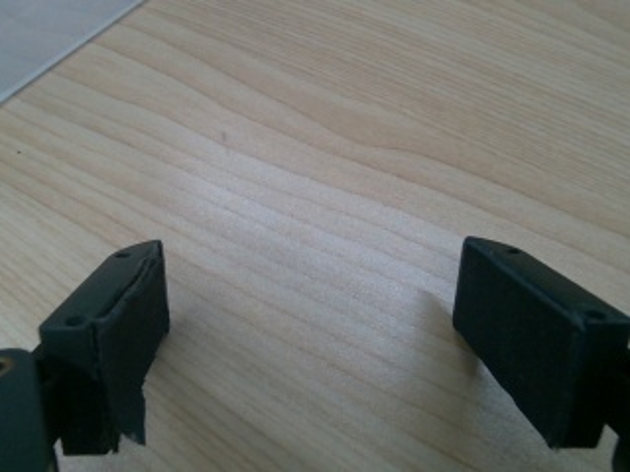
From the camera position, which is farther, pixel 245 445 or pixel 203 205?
pixel 203 205

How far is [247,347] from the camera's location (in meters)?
0.104

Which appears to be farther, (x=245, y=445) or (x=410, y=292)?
(x=410, y=292)

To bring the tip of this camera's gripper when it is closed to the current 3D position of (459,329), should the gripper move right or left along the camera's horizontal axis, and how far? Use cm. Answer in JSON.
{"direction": "right", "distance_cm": 3.7}

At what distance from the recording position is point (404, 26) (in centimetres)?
16.9

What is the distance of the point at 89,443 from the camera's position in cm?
6.3

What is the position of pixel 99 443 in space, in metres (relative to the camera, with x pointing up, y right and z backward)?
(-0.032, -0.033, -0.063)

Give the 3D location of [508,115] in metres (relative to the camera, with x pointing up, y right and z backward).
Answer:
(0.041, 0.065, -0.150)

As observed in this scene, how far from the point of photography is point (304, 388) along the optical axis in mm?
101

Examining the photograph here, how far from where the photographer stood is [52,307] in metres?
0.104

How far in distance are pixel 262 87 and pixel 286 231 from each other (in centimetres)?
5.8

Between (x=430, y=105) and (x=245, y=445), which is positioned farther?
(x=430, y=105)

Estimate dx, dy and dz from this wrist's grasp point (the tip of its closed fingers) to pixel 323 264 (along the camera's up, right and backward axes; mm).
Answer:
(1, 4, -4)

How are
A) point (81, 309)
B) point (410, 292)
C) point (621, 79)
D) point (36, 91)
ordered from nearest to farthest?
1. point (81, 309)
2. point (410, 292)
3. point (36, 91)
4. point (621, 79)

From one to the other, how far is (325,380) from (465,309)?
0.036m

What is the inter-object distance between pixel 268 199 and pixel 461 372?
68 mm

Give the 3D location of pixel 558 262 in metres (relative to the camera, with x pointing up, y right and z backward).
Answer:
(-0.007, 0.066, -0.123)

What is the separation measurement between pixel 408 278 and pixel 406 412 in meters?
0.034

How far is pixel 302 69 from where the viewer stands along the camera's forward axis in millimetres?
153

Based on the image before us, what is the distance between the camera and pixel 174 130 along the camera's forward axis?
0.443 feet

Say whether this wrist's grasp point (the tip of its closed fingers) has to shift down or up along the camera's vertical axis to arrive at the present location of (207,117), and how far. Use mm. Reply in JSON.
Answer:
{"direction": "up", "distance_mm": 48}

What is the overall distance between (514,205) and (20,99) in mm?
163

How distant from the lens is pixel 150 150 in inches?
5.14

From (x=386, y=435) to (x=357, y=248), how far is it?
0.047 metres

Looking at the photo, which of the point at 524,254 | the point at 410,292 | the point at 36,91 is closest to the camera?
the point at 524,254

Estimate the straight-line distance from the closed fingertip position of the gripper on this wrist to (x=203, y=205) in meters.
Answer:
0.037

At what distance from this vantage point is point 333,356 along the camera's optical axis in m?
0.105
